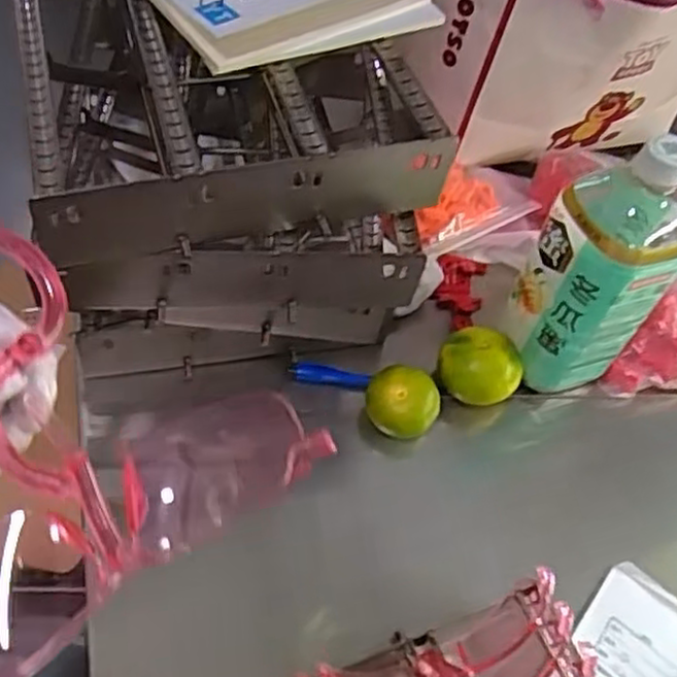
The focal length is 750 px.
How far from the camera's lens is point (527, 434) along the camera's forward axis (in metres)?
0.690

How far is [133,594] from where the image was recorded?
702 millimetres

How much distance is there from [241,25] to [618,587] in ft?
1.469

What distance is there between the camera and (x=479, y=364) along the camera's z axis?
0.589 meters

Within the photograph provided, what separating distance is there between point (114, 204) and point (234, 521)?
1.349 feet

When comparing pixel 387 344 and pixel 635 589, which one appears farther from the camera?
pixel 387 344

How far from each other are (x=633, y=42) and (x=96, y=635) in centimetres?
71.3

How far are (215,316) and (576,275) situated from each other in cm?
24.9

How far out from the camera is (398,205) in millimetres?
480

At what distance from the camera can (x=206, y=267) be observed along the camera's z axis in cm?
46.3

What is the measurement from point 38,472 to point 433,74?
0.597 m

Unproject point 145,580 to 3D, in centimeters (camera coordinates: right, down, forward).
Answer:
(-18.3, 22.9, 70.5)

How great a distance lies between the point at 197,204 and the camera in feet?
1.373

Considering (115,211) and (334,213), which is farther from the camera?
(334,213)

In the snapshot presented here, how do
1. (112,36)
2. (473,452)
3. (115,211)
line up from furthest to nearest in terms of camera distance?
1. (473,452)
2. (112,36)
3. (115,211)

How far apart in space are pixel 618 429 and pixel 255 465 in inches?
12.78

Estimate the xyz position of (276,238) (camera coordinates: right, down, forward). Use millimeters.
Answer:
(-39, -63, 469)

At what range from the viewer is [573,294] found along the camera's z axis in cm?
53.8

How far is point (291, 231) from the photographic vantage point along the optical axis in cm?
46.9

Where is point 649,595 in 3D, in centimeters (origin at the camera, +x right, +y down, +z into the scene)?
(20.9, 17.4, 54.2)

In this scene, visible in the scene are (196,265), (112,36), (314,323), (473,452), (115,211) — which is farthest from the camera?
(473,452)

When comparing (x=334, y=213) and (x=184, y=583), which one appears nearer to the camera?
(x=334, y=213)

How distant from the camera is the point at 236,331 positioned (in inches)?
22.27
